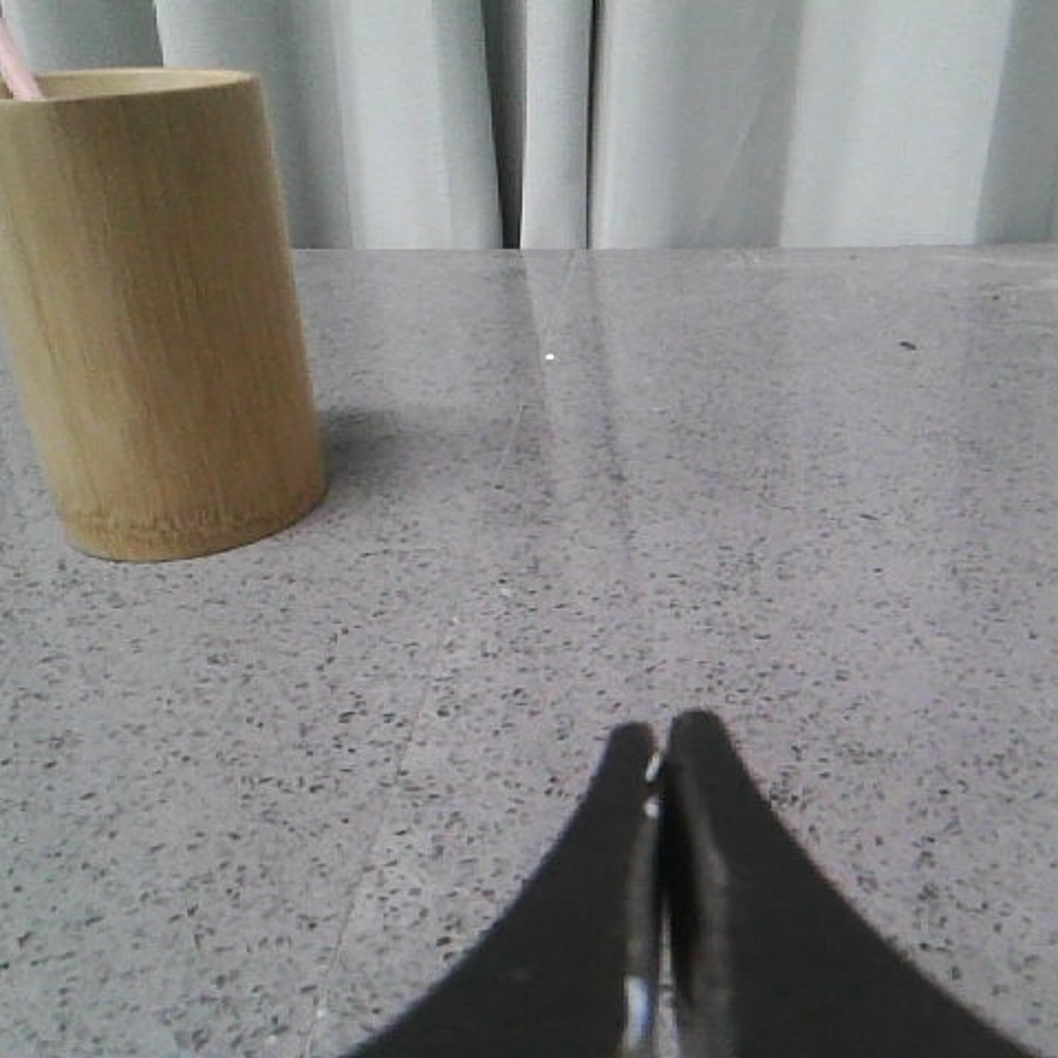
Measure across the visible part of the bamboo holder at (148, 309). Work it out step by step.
Real size ≈ 14.7 cm
Edge pixels: (100, 72), (181, 557)
Size in the image = √((181 − 100)² + (557 − 72)²) = 492 px
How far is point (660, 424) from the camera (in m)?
0.413
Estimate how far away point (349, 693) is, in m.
0.262
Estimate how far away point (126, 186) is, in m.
0.273
